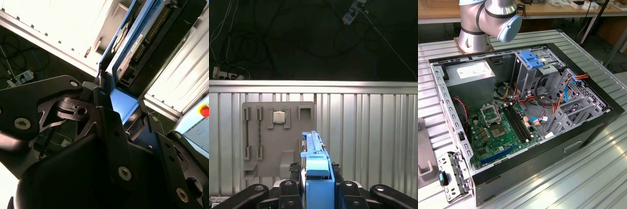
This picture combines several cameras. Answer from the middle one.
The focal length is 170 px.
The grey fixture plate at (265, 143) has a depth from the camera of 48.2 centimetres.
The disk at (315, 150) lies at a distance from the grey fixture plate at (265, 143) of about 35.1 centimetres.
From the lens, the disk at (315, 150) is about 16.7 centimetres away.
From the viewpoint of this photo, pixel (406, 7) is 137.6 centimetres away.
From the viewpoint of this photo, pixel (232, 10) is 126.4 centimetres away.
Of pixel (361, 200) and pixel (294, 155), the one with the larger depth is pixel (294, 155).
The camera sees pixel (290, 66) at a depth of 130.1 centimetres.
Measured point to point, pixel (294, 155) and pixel (368, 113) are 24.9 centimetres apart.
